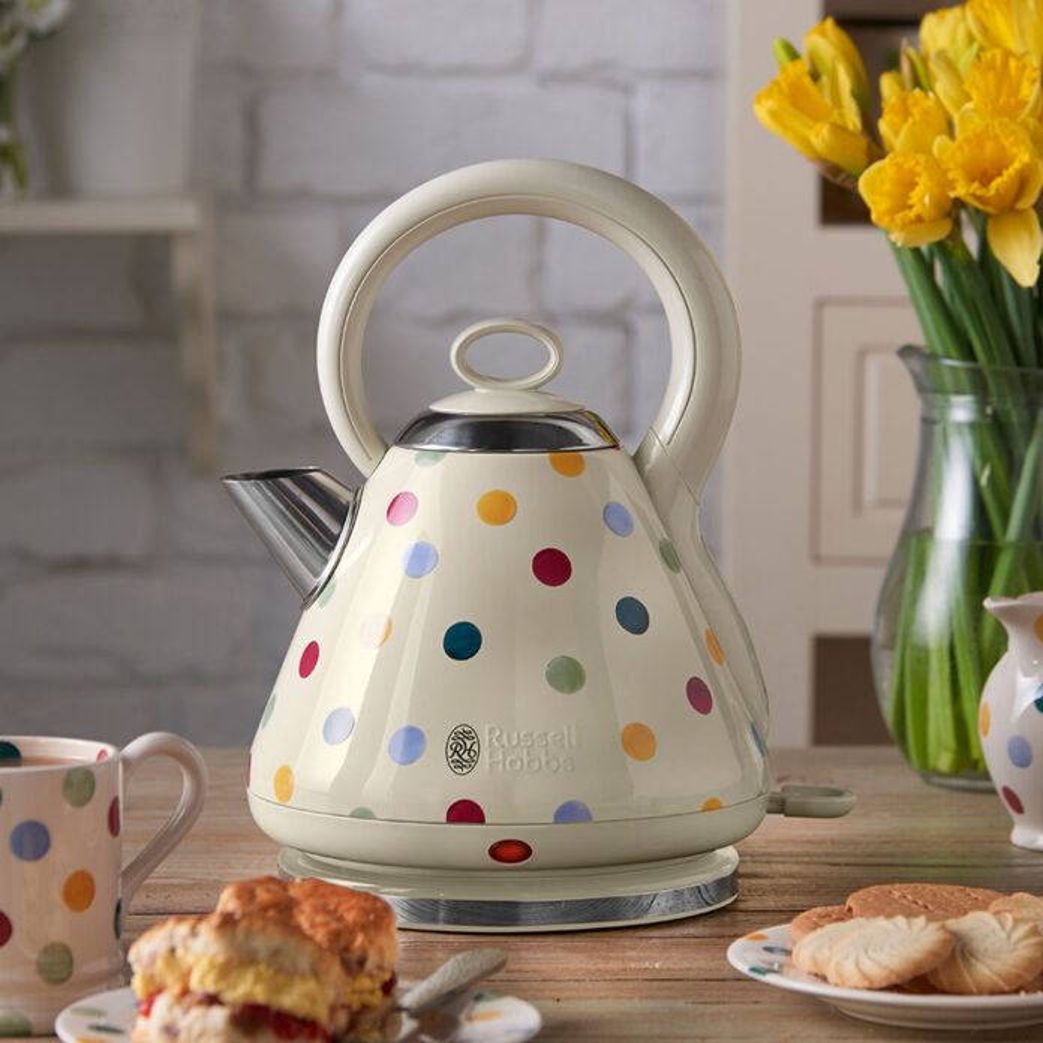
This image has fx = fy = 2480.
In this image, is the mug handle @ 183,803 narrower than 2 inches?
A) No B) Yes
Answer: B
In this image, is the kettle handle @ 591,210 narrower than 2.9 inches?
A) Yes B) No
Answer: B
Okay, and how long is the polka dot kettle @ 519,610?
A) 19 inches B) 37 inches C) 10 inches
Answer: C
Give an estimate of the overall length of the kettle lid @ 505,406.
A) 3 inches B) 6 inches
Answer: A
